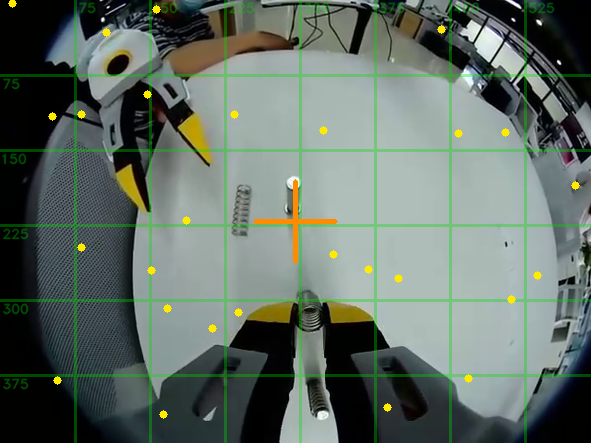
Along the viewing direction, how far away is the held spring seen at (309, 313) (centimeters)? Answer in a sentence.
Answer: The distance from the camera to the held spring seen at (309, 313) is 11.4cm.
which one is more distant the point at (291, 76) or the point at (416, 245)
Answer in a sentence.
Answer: Given the point at (291, 76) and the point at (416, 245), the farther one from the lens is the point at (291, 76).
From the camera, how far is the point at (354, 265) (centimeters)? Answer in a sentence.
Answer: The camera depth at the point at (354, 265) is 18.7cm.
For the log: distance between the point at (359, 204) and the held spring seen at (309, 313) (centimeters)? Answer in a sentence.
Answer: Between the point at (359, 204) and the held spring seen at (309, 313), the distance is 13.5cm.
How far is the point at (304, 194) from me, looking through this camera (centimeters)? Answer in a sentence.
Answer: The range from the camera to the point at (304, 194) is 20.9cm.
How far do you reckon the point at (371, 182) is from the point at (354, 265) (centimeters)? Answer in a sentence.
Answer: The point at (354, 265) lies at a distance from the point at (371, 182) of about 10.1cm.
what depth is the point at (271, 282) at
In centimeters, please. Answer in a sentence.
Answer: The camera depth at the point at (271, 282) is 17.8cm.
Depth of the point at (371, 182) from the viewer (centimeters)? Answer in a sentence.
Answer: The camera's distance to the point at (371, 182) comes out to 22.0cm.
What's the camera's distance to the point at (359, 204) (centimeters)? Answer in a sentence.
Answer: Judging by eye, the point at (359, 204) is 21.0cm from the camera.
